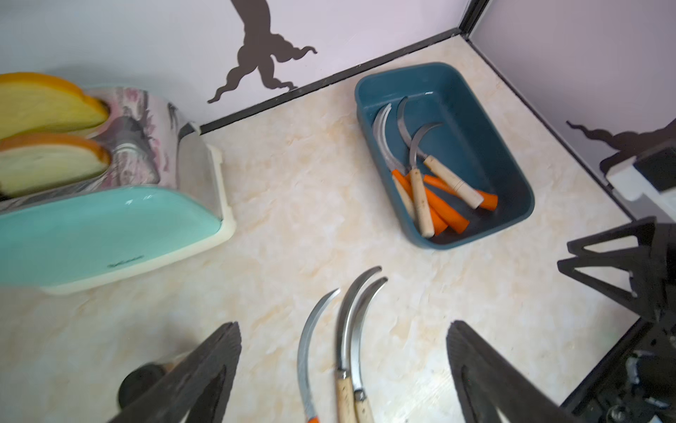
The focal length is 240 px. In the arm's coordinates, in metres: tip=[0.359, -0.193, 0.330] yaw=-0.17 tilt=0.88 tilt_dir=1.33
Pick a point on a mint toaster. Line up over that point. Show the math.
Mint toaster: pixel (110, 227)
Where the gripper would land: (325, 317)
Offset right in the picture: about -0.231 m
Offset up in the picture: about 0.084 m
Picture right, in the arm's axes = (cos(yaw), sin(yaw)) = (cos(-0.17), sin(-0.17)) = (0.986, -0.169)
Picture up, in the arm's axes = (-sin(yaw), cos(yaw)) = (0.169, 0.986)
Move = offset right * picture right + offset up * picture up = -0.231 * (0.986, -0.169) + 0.084 * (0.169, 0.986) = (-0.214, 0.122) m
Goal = tip + move = (0.359, -0.193) + (-0.214, 0.122) = (0.145, -0.071) m
Distance to move = sqrt((-0.214)^2 + 0.122^2) = 0.246 m
Lined up already (within 0.02 m)? 0.246 >= 0.02, so no
